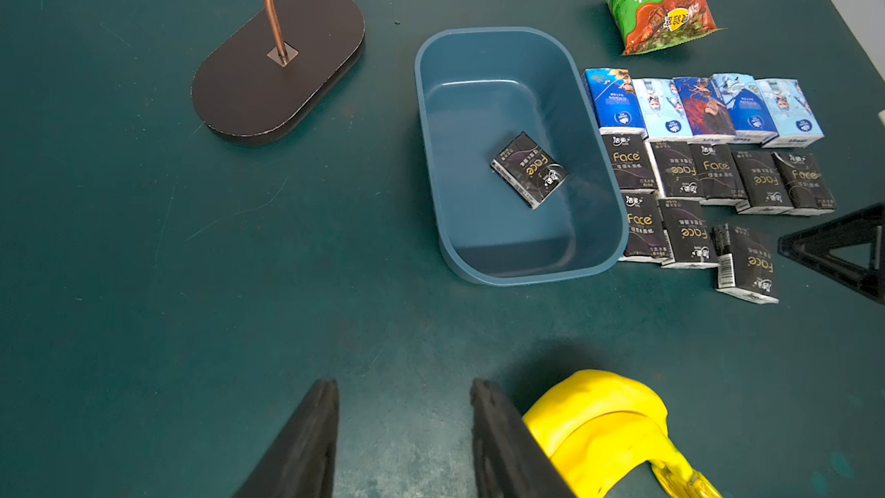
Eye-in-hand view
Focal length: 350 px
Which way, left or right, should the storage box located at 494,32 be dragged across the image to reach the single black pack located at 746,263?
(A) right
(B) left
A
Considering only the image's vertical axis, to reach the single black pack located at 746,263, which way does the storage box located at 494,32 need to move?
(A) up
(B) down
B
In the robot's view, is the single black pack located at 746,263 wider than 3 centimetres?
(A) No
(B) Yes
B
